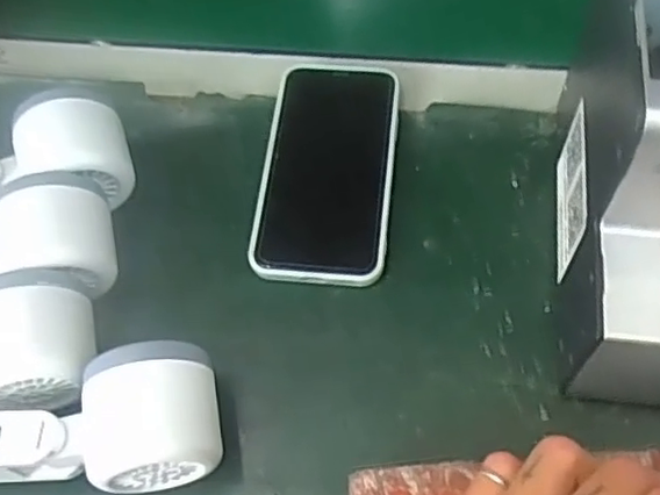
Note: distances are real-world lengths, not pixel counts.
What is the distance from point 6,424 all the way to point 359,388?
0.163 m

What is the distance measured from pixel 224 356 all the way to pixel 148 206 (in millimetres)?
99

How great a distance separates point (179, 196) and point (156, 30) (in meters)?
0.338

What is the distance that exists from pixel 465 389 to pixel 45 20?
465 millimetres

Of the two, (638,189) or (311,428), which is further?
(311,428)

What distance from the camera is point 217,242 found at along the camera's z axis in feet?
1.333

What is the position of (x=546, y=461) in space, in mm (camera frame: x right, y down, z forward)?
(79, 78, 262)

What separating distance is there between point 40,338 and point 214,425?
0.292ft

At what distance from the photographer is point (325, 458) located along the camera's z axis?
14.06 inches

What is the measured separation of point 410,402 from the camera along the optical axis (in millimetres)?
363

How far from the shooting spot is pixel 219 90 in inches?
18.37

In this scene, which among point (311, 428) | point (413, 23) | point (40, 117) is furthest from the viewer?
point (413, 23)

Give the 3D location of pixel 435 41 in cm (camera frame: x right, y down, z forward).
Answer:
(11.6, -22.7, 79.9)

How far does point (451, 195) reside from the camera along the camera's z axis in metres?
0.419

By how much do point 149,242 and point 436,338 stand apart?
164 mm

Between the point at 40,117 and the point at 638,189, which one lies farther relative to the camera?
the point at 40,117

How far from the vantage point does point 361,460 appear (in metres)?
0.354

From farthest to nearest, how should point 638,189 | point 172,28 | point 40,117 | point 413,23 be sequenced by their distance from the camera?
1. point 413,23
2. point 172,28
3. point 40,117
4. point 638,189

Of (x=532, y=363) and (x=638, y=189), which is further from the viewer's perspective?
(x=532, y=363)

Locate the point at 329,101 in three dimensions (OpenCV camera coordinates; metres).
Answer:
(0.000, -0.089, 0.445)

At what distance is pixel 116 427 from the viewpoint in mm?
323

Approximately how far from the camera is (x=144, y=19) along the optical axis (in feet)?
2.272

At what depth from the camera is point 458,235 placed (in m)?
0.407
